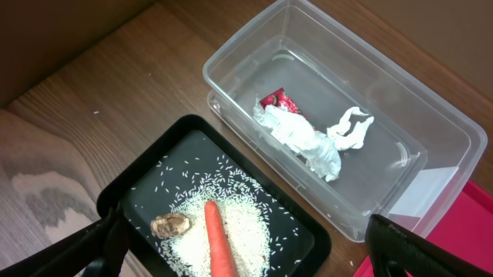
State whether the black tray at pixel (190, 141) appears left or right of the gripper.
Answer:
left
Am I to the right of the carrot, meaning I should slide left? Yes or no?
Answer:
yes
the depth at the carrot (mm)?
Answer:
about 322 mm
